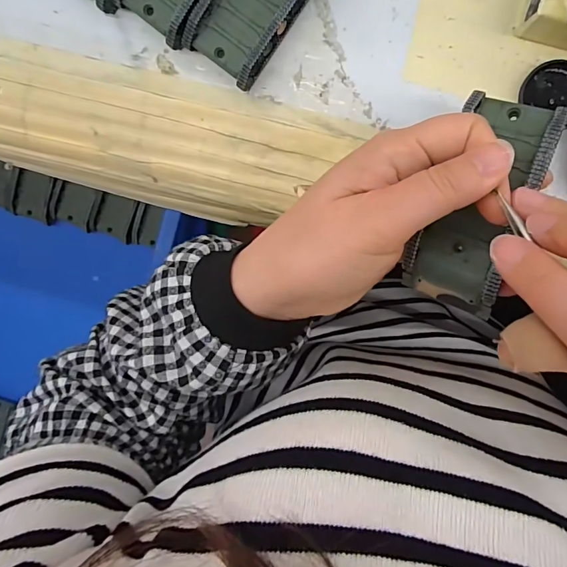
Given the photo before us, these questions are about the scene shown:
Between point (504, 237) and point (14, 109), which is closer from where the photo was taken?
point (504, 237)

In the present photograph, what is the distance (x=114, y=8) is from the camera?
0.235 metres

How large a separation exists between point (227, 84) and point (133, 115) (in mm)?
58

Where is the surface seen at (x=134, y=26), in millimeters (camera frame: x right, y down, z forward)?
(-86, -152, 238)

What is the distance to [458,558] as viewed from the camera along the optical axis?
158mm

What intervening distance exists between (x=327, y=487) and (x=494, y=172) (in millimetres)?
135

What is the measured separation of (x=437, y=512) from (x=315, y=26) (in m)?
0.240

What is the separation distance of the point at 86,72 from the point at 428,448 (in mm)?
274

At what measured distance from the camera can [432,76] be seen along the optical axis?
208mm

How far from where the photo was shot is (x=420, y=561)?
157mm

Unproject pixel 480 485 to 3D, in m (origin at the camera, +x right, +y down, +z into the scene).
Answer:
(0.080, 0.079, 0.168)

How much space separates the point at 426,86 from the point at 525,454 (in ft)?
0.625

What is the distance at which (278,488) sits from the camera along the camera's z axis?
0.553ft

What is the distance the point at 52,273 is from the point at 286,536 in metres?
0.678

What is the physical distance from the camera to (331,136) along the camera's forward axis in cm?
22.9

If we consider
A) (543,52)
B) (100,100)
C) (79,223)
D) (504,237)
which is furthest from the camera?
(79,223)

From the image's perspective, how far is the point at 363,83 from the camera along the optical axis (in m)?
0.217

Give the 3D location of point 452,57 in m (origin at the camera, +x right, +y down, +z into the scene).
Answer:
(0.093, -0.125, 0.203)

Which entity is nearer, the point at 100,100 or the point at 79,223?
the point at 100,100

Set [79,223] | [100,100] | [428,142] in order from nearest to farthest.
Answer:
[428,142] → [100,100] → [79,223]

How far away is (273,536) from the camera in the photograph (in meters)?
0.155

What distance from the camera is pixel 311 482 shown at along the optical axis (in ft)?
0.555

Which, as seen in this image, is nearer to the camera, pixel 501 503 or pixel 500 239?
pixel 500 239
